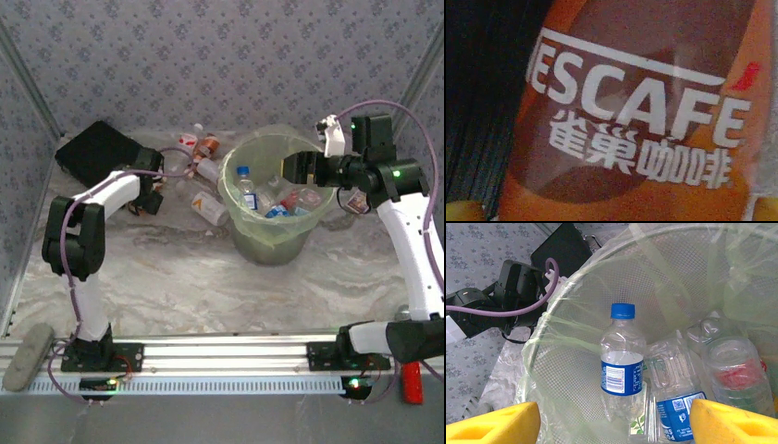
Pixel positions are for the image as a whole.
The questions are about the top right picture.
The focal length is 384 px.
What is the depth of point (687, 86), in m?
0.073
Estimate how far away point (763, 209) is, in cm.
8.5
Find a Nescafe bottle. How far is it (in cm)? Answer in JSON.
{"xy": [646, 135], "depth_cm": 7.2}
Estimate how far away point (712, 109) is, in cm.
7.5
